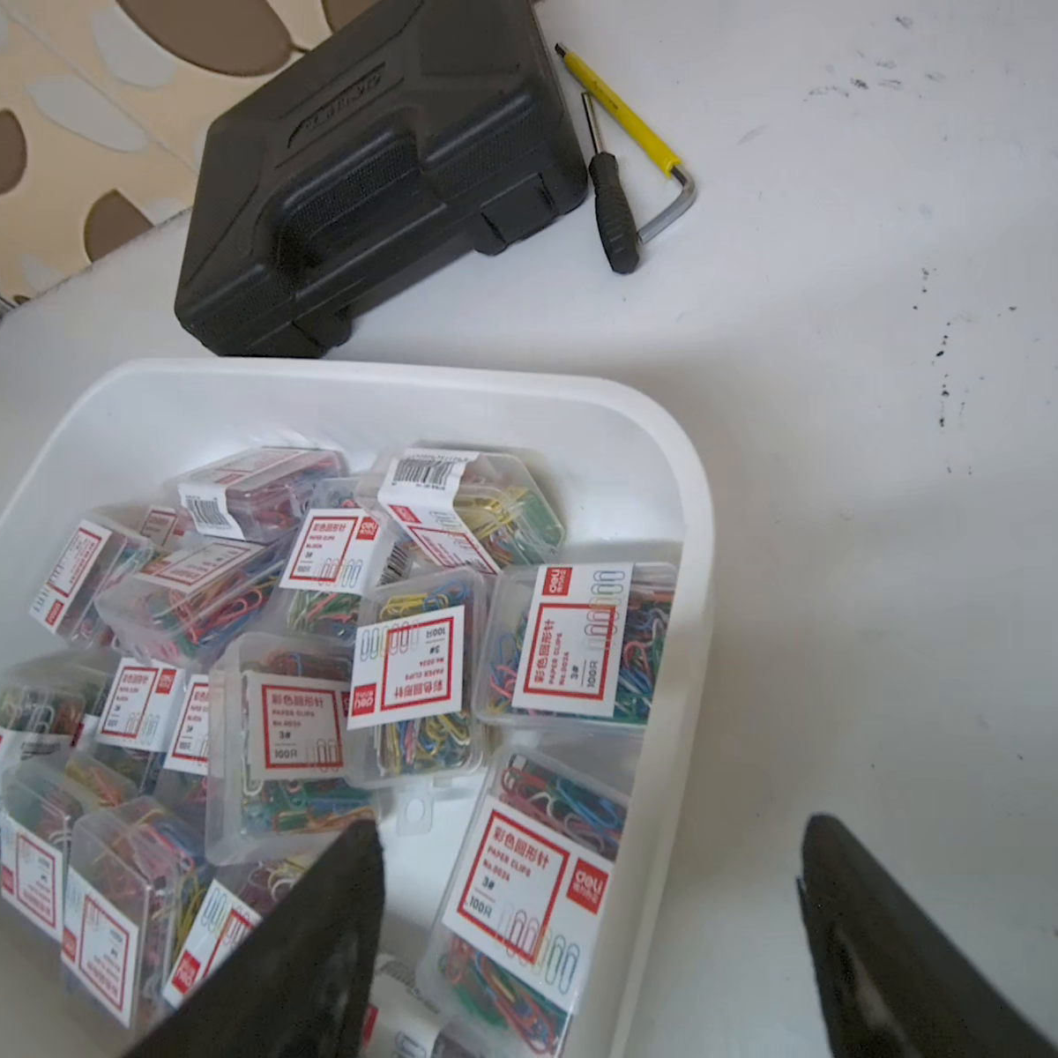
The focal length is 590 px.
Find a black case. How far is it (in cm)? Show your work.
Position in the image: (398, 156)
Opposite edges: (180, 276), (550, 63)
Size in the image = √((550 - 180)² + (276 - 63)²) = 427 px
Actual size ≈ 22.8 cm
Distance = focal length · actual size / size in the image = 590 · 22.8 / 427 = 31.5 cm
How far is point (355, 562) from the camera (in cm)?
24.0
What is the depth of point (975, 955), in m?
0.150
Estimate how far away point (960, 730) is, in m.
0.169
